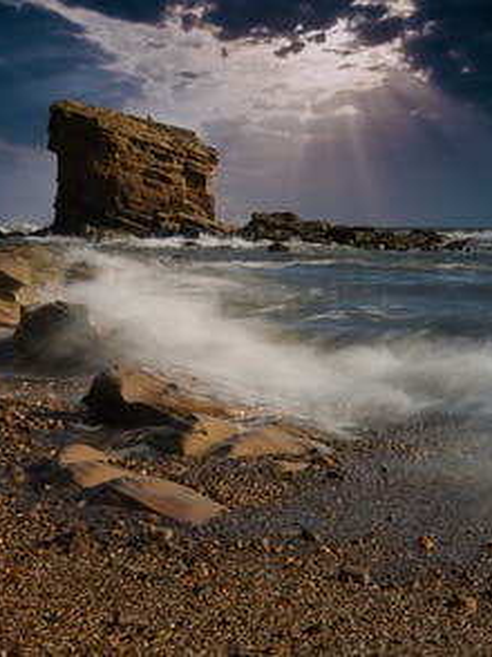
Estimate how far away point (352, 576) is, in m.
2.675
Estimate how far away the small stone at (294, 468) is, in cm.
383.4
